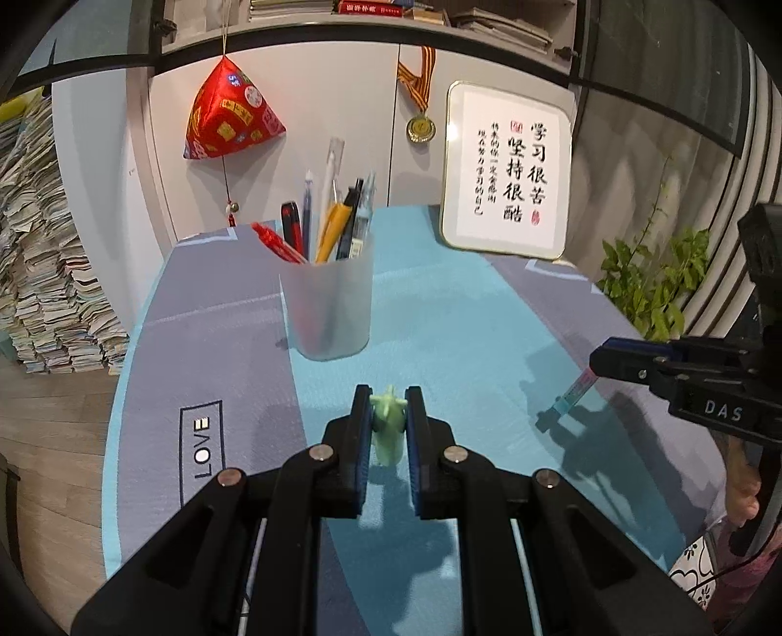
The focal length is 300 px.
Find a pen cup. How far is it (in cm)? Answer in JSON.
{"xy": [327, 297], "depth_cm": 19.6}
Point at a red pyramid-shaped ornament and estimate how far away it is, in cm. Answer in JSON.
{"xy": [232, 118], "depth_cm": 33.7}
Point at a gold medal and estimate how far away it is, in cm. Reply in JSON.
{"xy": [422, 129], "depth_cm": 54.7}
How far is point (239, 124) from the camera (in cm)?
35.9
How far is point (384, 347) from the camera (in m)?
0.255
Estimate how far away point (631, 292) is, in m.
0.514
